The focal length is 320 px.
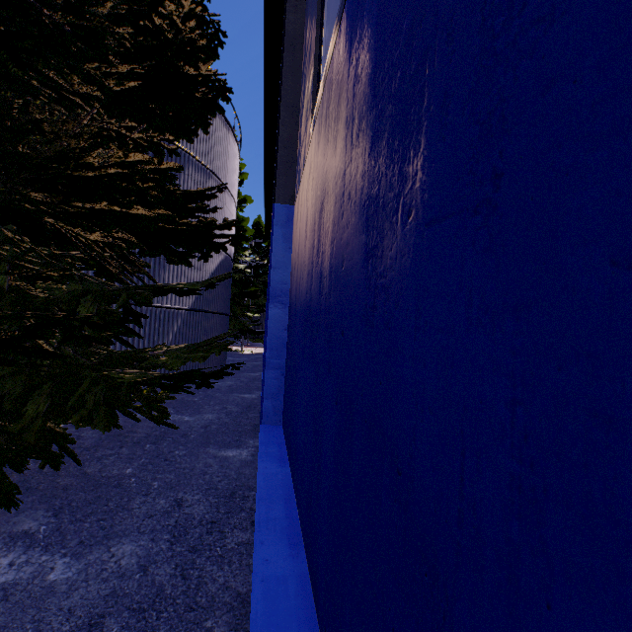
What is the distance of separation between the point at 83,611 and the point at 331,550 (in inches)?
79.3

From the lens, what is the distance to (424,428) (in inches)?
39.8

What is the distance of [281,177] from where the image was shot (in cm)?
731

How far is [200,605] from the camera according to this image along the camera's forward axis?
2502 mm

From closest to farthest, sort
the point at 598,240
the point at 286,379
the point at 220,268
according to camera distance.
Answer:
the point at 598,240 → the point at 286,379 → the point at 220,268

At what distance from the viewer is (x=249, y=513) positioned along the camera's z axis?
3.76m

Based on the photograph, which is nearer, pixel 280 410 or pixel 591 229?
pixel 591 229

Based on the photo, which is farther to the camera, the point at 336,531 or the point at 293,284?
the point at 293,284

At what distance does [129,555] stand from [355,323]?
10.5 ft

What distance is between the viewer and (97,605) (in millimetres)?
2455

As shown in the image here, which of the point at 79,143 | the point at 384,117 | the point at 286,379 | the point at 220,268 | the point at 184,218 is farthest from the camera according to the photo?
the point at 220,268

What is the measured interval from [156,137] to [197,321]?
11.8m

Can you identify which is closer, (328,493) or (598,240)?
(598,240)

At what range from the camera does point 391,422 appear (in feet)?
4.14

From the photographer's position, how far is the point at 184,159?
1243 centimetres

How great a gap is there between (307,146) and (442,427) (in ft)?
17.3

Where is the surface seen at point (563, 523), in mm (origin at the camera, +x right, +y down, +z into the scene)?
(422, 355, 540)

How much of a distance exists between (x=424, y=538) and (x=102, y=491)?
15.3 feet

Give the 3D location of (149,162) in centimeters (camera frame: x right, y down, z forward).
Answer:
(-130, -120, 246)

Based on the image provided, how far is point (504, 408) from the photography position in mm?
686

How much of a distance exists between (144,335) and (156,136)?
10141 millimetres

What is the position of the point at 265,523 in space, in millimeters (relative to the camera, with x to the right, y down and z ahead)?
(-565, 2311, 3514)

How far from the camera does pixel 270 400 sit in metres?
7.09
